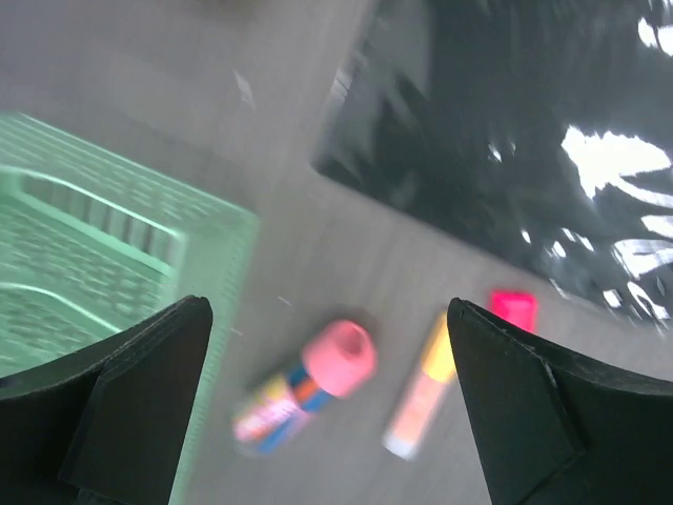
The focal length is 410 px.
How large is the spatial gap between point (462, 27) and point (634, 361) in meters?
0.23

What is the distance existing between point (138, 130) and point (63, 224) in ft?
0.41

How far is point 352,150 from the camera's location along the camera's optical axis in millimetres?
281

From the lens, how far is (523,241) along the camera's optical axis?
25.6cm

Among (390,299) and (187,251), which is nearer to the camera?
(187,251)

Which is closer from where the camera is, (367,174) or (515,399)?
(515,399)

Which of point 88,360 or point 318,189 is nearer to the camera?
point 88,360

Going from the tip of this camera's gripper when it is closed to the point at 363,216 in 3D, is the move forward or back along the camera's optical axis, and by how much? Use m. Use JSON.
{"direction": "forward", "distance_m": 0.140}

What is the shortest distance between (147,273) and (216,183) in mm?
99

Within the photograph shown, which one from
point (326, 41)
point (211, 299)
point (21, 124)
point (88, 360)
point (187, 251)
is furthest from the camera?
point (21, 124)

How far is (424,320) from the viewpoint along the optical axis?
0.29 m

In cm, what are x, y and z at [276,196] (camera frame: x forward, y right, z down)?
(30.9, -4.6, -4.4)

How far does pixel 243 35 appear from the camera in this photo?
0.957 ft

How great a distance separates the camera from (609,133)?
0.23 m

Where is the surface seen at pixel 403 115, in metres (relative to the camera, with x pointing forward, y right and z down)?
(0.265, 0.042, -0.090)

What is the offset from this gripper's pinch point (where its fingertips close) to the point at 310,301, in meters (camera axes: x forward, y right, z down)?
(0.167, -0.017, 0.017)

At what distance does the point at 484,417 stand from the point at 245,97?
0.27m

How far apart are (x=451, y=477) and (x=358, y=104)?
0.28 meters

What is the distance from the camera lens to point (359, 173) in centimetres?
28.3

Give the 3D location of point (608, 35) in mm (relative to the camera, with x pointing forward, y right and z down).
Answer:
(219, 145, -118)

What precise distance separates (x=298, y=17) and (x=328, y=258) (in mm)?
166

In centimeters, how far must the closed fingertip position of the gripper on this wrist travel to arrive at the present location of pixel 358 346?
14.3

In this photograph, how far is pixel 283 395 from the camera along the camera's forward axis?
0.29m

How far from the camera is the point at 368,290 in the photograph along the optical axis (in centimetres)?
29.9

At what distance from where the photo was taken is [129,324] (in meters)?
0.27

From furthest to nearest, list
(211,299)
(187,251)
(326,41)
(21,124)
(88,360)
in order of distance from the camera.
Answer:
(21,124) > (211,299) > (326,41) > (187,251) > (88,360)

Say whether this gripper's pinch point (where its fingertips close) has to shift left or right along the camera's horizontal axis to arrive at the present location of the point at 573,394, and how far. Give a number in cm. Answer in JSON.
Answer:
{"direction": "right", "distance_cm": 4.5}
